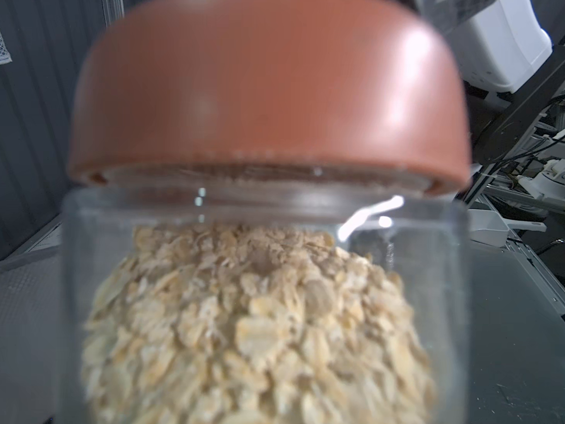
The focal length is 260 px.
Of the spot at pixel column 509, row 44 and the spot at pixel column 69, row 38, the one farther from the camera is the spot at pixel column 69, row 38.
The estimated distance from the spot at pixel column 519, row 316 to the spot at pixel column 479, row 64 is 64.9 centimeters.
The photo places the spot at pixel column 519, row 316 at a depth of 68.3 centimeters.
